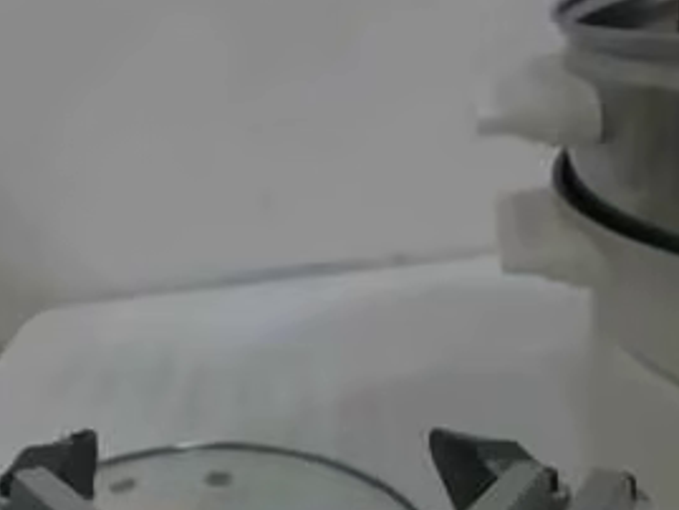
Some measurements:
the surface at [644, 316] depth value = 32.8 centimetres
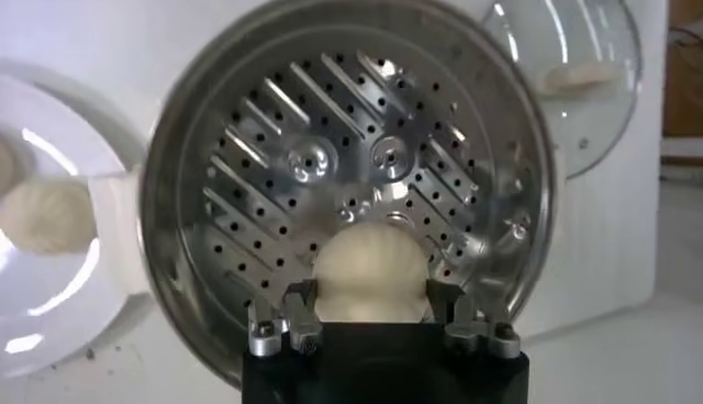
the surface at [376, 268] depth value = 22.6 centimetres
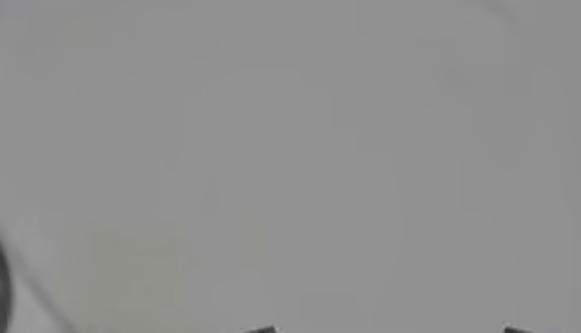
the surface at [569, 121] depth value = 29.8 centimetres
